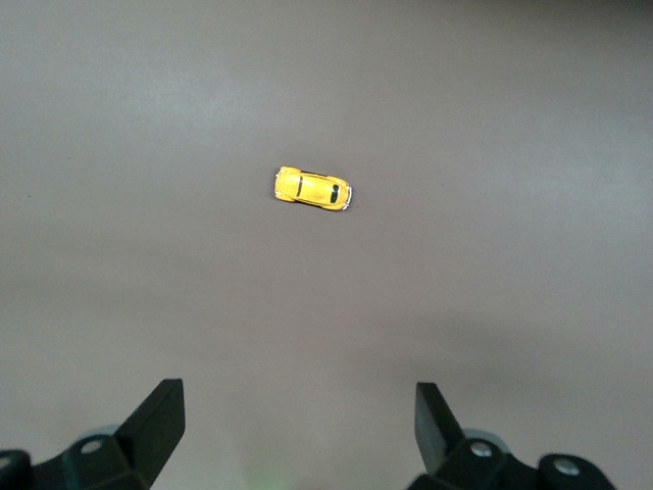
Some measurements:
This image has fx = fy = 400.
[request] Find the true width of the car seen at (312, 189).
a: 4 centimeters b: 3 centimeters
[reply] a
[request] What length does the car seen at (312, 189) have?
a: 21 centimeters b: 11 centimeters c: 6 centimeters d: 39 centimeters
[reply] b
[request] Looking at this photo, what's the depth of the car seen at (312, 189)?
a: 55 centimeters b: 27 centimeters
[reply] a
